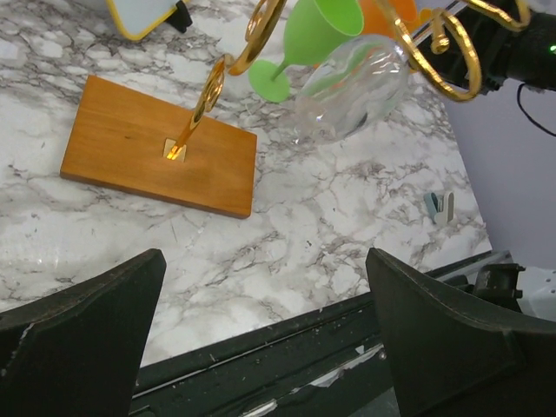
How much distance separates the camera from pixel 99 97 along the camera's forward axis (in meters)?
0.371

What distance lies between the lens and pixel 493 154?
2.592 ft

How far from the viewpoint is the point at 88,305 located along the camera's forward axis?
0.090 metres

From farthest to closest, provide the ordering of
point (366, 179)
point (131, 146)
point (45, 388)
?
point (366, 179) > point (131, 146) > point (45, 388)

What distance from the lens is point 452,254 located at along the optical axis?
0.684 metres

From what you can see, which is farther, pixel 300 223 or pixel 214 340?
pixel 300 223

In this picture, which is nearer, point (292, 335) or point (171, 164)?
point (171, 164)

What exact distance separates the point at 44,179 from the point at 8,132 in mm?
56

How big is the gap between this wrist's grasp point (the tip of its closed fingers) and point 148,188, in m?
0.269

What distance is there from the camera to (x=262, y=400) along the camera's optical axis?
399mm

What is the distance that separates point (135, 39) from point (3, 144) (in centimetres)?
18.9

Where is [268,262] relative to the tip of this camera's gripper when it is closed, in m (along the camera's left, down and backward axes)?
(0.010, 0.048, -0.304)

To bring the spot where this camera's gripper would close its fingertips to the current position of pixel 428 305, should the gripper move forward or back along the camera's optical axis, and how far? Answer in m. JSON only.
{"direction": "back", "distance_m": 0.061}

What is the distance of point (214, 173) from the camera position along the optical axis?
423 mm

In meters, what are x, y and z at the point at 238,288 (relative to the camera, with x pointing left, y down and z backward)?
(0.053, 0.094, -0.422)

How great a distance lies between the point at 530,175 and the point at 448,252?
272 millimetres

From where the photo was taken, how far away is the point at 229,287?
41.6 cm

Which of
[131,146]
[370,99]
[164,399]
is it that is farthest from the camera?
[131,146]

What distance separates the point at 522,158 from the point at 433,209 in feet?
0.875

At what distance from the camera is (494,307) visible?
8.2 centimetres

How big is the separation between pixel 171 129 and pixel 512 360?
0.409 metres

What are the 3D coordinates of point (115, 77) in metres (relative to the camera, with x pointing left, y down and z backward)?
(0.199, -0.163, -0.408)

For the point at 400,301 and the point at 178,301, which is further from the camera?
the point at 178,301

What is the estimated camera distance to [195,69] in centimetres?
47.2

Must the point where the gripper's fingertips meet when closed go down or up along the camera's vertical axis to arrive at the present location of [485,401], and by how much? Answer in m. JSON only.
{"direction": "down", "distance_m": 0.019}

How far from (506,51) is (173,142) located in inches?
13.88

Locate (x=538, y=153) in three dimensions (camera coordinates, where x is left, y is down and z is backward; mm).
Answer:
(-552, -127, -722)
